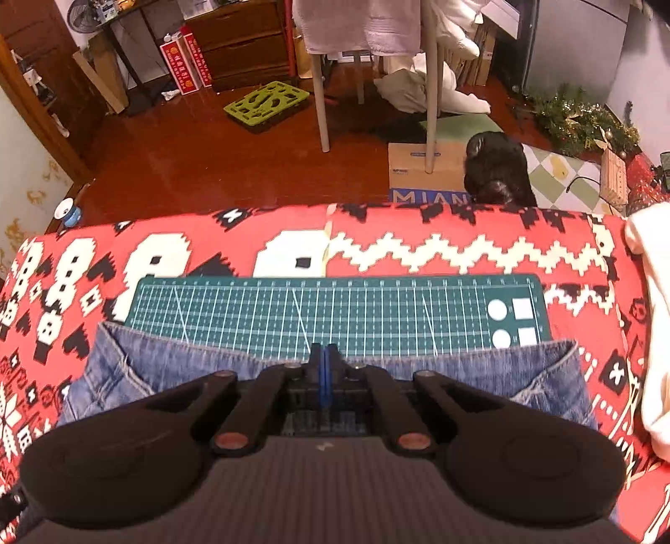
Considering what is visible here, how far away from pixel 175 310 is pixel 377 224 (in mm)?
154

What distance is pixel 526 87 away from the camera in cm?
96.0

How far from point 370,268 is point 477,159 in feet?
2.375

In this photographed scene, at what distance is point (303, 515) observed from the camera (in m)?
0.038

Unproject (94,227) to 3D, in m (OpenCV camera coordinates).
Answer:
(-0.252, -0.053, 0.271)

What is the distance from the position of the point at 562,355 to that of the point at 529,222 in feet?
0.352

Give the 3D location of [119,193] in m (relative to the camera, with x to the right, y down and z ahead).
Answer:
(-0.911, -0.366, 1.138)

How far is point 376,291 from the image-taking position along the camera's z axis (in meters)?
0.187

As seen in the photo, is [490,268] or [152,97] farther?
[152,97]

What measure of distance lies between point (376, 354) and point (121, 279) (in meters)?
0.216

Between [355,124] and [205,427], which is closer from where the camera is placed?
[205,427]

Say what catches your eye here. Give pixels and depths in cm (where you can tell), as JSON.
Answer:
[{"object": "box", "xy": [427, 197]}, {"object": "green cutting mat", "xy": [335, 310], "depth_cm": 18.5}]

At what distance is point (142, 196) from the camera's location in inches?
42.52

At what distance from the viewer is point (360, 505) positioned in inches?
1.58

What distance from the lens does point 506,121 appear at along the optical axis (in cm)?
96.7

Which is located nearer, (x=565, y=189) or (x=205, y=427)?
(x=205, y=427)

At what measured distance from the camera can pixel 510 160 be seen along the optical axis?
673 mm

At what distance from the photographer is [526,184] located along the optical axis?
0.680 meters
